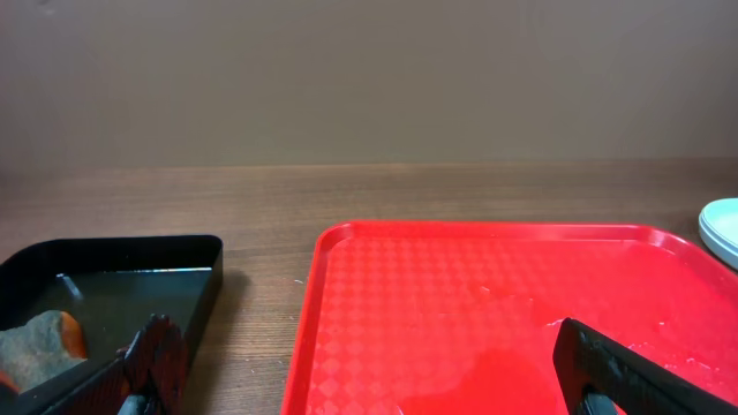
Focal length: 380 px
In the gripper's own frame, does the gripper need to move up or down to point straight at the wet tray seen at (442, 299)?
down
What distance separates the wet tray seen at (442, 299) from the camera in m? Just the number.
0.346
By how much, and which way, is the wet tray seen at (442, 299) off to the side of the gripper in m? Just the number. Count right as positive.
0.067
